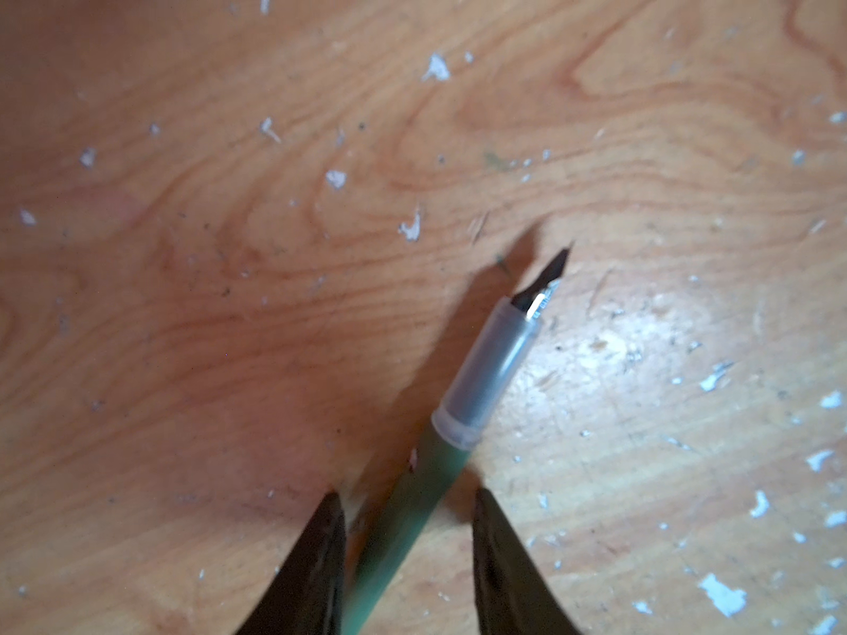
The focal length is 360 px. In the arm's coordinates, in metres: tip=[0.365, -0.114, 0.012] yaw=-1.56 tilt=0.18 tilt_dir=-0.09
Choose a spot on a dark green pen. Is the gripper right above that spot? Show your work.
Dark green pen: at (411, 511)
Where the gripper would land: (399, 511)
Error right in the picture ≈ 0.003 m
Error up in the picture ≈ 0.005 m
Picture right, in the arm's axes = (cos(yaw), sin(yaw)) = (cos(-1.56), sin(-1.56)) = (0.011, -1.000)
Picture up, in the arm's axes = (-sin(yaw), cos(yaw)) = (1.000, 0.011)
Move = error right · picture right + error up · picture up = 0.003 · (0.011, -1.000) + 0.005 · (1.000, 0.011) = (0.005, -0.003) m
Goal = tip + move = (0.365, -0.114) + (0.005, -0.003) = (0.370, -0.117) m
Length of the move = √(0.005² + (-0.003)²) = 0.006 m
Lined up (within 0.02 m)? 0.006 < 0.02, so yes
